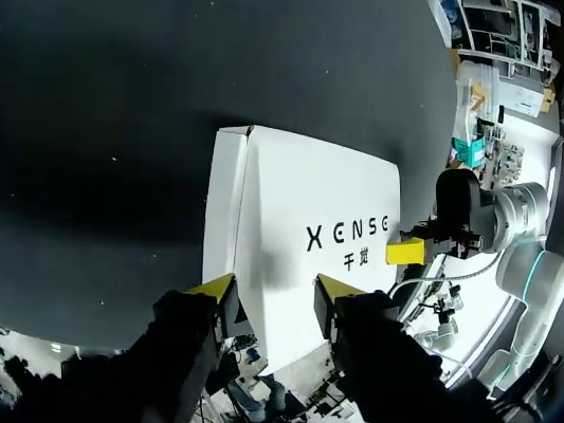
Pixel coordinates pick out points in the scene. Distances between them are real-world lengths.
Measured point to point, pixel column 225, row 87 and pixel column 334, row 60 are 0.11 metres apart.
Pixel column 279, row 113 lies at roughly 0.16 metres from the camera.
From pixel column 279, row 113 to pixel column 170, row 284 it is 0.16 metres.
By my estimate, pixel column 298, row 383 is 2.93 metres from the camera.
